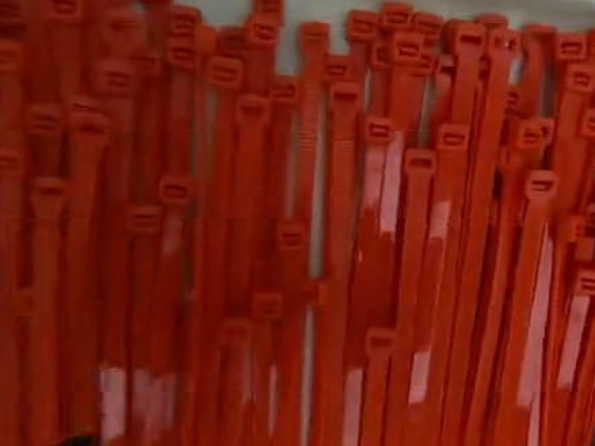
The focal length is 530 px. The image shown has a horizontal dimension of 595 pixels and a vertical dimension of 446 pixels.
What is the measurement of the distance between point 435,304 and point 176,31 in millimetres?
109

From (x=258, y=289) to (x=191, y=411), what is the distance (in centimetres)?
4.3

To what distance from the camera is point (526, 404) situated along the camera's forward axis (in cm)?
16.4

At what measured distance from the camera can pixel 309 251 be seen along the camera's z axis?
0.163m

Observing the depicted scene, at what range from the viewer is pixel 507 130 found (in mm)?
161

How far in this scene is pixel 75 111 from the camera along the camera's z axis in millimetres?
151

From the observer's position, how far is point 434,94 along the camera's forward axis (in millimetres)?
160

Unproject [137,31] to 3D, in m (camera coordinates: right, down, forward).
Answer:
(-0.043, -0.052, 0.152)

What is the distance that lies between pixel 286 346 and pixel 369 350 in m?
0.026

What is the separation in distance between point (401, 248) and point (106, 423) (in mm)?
103

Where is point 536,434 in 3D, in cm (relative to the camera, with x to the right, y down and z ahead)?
(8.0, 7.1, 16.6)

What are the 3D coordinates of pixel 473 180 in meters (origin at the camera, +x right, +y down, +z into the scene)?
(0.054, -0.013, 0.160)

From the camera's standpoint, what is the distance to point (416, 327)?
0.532 ft

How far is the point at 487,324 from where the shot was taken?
0.530ft

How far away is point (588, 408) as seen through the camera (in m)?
0.166

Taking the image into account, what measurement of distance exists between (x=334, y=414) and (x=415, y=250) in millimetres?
58

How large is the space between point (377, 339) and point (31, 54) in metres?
0.125

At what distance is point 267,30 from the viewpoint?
154 millimetres
